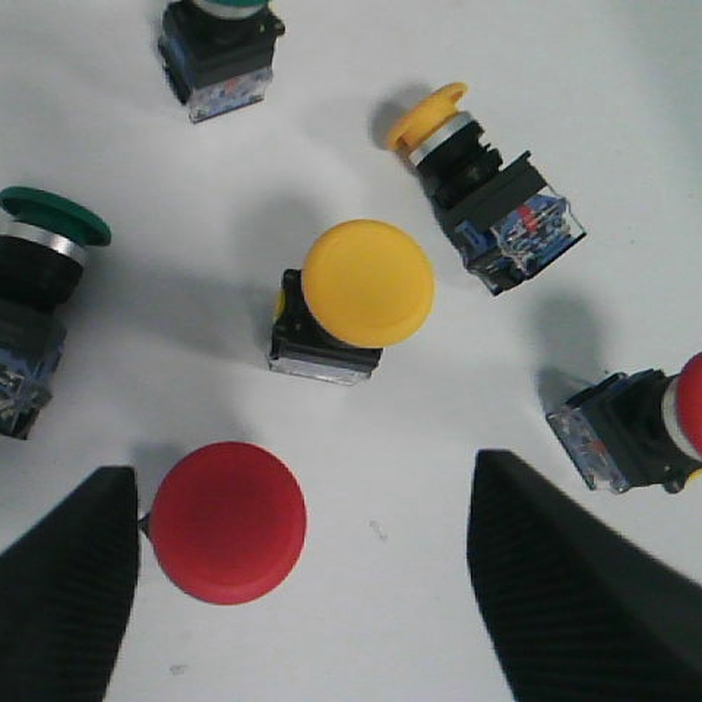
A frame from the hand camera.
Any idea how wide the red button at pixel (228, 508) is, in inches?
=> 1.5 inches
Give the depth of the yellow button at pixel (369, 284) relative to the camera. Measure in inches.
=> 7.9 inches
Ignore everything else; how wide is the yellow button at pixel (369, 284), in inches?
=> 1.5 inches
